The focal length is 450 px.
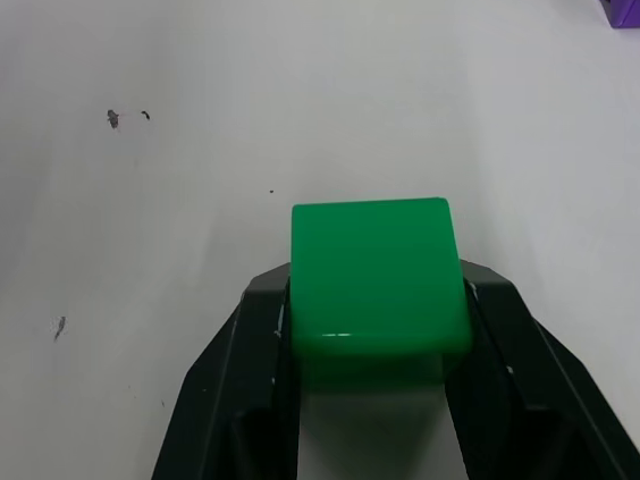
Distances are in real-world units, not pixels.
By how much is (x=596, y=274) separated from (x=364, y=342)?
68mm

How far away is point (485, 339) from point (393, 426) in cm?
3.1

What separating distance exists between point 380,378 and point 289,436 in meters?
0.020

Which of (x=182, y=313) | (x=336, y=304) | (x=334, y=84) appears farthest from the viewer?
(x=334, y=84)

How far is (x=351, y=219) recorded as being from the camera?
3.08 inches

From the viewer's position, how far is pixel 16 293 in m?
0.104

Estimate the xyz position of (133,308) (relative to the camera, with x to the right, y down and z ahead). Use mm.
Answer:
(-43, 16, 102)

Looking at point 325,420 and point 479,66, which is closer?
point 325,420

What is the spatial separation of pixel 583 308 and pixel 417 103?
0.072 m

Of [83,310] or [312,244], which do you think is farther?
[83,310]

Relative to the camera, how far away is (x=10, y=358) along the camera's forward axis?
97 mm

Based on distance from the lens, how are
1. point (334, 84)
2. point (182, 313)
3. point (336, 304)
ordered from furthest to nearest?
point (334, 84) → point (182, 313) → point (336, 304)

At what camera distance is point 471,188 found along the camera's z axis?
11.5 centimetres

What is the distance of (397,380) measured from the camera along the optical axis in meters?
0.081

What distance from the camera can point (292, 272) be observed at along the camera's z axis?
7.4 centimetres

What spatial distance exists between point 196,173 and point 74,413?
6.4 cm

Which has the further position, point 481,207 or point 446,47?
point 446,47

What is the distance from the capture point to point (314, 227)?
78mm

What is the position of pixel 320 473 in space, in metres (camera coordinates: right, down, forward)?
(0.000, 0.044, 0.081)

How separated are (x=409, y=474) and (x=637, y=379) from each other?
53 mm

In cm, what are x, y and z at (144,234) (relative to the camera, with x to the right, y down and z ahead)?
(-4.4, -0.1, 11.1)

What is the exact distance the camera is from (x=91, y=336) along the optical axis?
0.099 metres

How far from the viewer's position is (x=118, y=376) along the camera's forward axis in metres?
0.094
